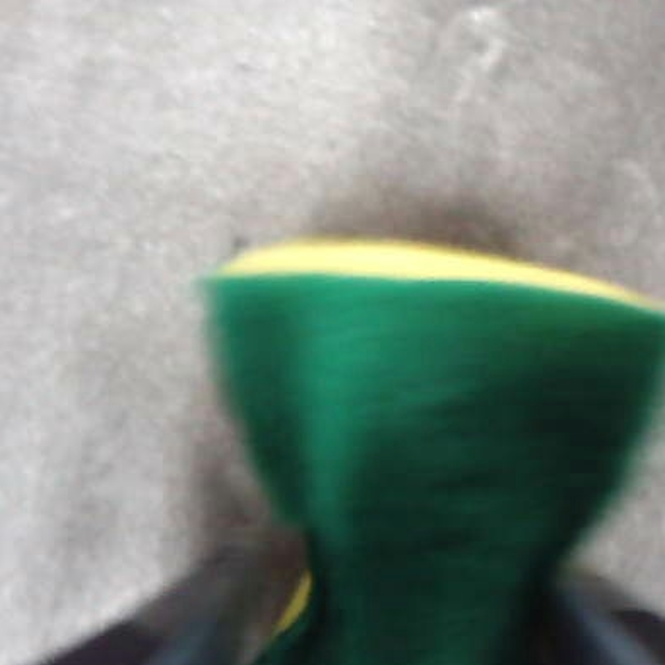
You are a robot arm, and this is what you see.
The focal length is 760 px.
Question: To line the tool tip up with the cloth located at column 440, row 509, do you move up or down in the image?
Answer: Up

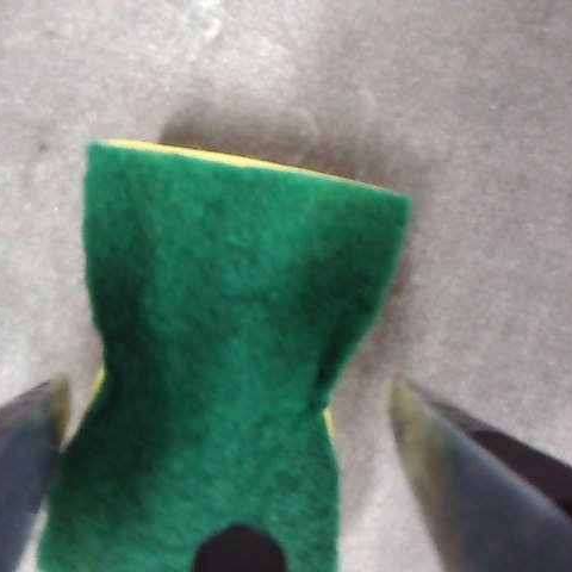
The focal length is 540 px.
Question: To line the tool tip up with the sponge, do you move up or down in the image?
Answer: Up

